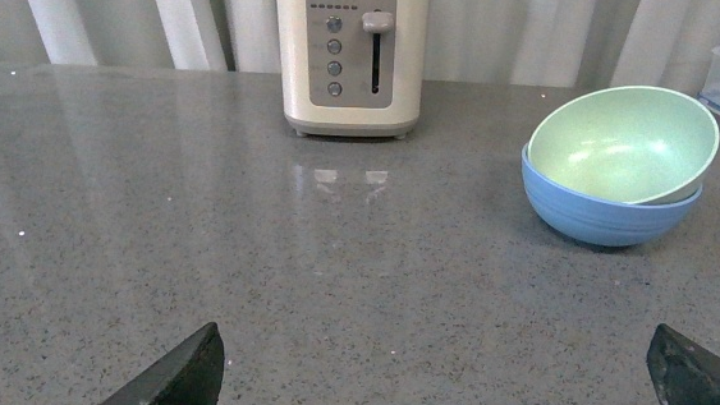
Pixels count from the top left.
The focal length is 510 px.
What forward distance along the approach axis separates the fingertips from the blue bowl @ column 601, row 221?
approximately 25.2 centimetres
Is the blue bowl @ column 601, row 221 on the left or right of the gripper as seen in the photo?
right
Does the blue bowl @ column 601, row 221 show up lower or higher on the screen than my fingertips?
higher
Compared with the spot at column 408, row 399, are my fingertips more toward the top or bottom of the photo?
top
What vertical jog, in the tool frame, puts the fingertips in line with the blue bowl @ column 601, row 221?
11.0 centimetres down
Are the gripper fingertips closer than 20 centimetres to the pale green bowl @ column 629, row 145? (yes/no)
no
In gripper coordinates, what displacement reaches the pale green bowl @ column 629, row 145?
20.5 centimetres to the right; 8.3 centimetres down; 34.2 centimetres forward
